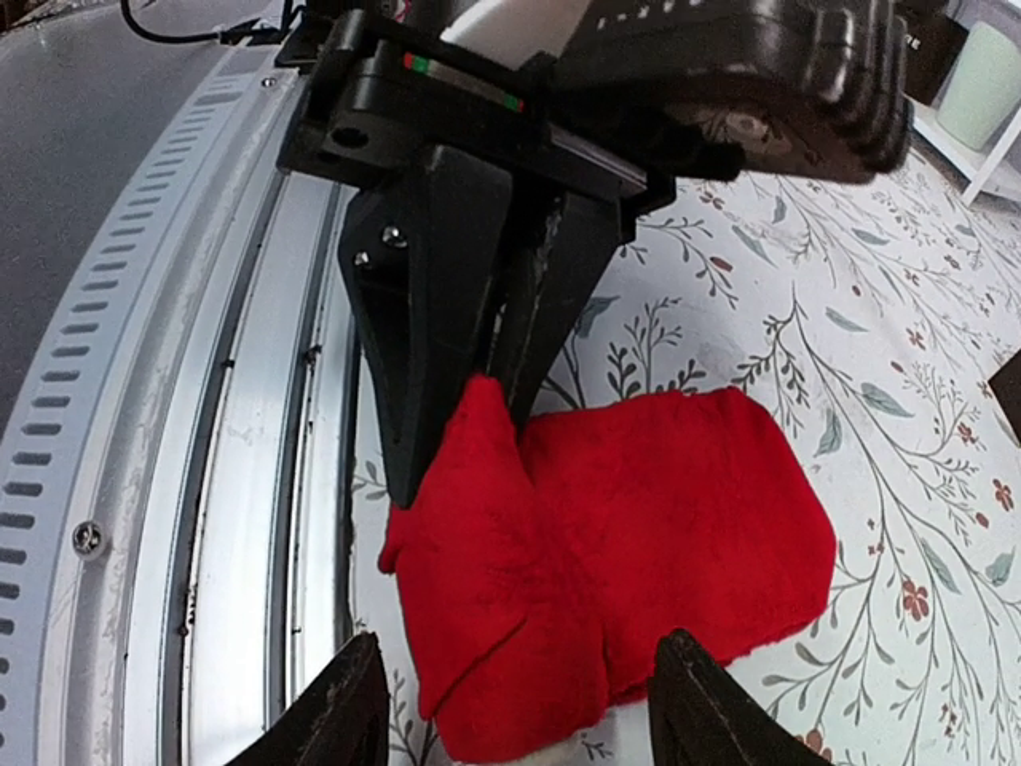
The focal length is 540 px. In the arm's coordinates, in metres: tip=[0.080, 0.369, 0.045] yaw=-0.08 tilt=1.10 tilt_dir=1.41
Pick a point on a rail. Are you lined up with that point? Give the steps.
Rail: pixel (240, 399)
Spot straight below the gripper: (520, 657)
Gap right in the image ≈ -0.082 m
Gap up in the image ≈ 0.077 m
Image right, in the arm's axes = (cos(yaw), sin(yaw)) = (cos(-0.08), sin(-0.08)) = (0.997, -0.080)
Image up, in the arm's axes = (-sin(yaw), cos(yaw)) = (0.080, 0.997)
Move = gap right × image right + gap up × image up = -0.082 × (0.997, -0.080) + 0.077 × (0.080, 0.997) = (-0.076, 0.083) m
New position = tip + move = (0.080, 0.369) + (-0.076, 0.083) = (0.004, 0.452) m
Distance to move = √((-0.076)² + 0.083²) = 0.113 m
Lined up (within 0.02 m)? 0.113 ≥ 0.02, so no
